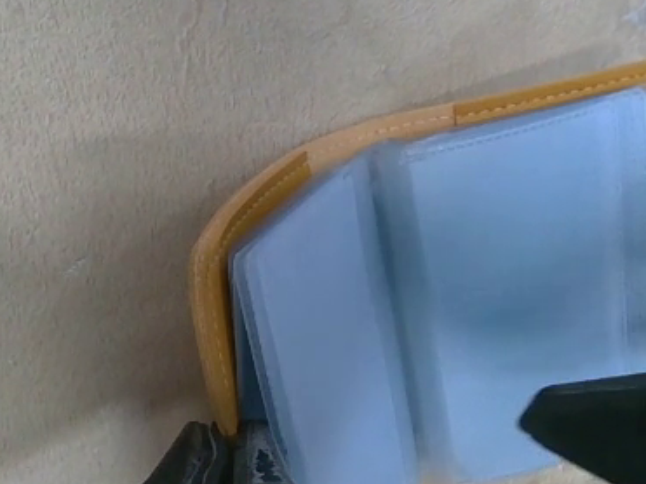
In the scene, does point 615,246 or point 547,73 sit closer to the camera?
point 615,246

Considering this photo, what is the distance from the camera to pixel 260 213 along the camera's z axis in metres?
0.151

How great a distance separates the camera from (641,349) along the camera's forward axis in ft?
0.634

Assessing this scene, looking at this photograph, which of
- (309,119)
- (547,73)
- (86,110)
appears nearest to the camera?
(86,110)

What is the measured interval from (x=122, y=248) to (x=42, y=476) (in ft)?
0.170

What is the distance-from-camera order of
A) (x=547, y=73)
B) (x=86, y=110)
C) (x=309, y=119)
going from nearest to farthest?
1. (x=86, y=110)
2. (x=309, y=119)
3. (x=547, y=73)

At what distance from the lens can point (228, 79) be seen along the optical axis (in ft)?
0.528

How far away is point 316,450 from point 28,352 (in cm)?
6.2

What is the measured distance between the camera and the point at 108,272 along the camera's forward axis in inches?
6.04

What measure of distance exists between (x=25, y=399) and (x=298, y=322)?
0.192ft

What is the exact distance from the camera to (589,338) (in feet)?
0.626

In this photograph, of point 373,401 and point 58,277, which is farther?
point 373,401

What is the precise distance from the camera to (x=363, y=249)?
17.2 centimetres

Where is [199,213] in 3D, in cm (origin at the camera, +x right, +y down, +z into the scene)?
(-2.7, -0.6, 16.3)

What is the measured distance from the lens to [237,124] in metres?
0.164

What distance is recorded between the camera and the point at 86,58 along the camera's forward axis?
0.472 feet

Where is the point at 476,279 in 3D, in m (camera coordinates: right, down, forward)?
(0.036, 0.009, 0.183)

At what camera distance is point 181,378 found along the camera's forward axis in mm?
167

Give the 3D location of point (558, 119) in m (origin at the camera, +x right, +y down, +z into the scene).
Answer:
(0.052, -0.027, 0.175)

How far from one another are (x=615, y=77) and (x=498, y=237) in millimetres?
45

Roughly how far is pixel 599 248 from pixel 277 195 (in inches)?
3.19

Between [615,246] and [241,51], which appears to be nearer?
[241,51]
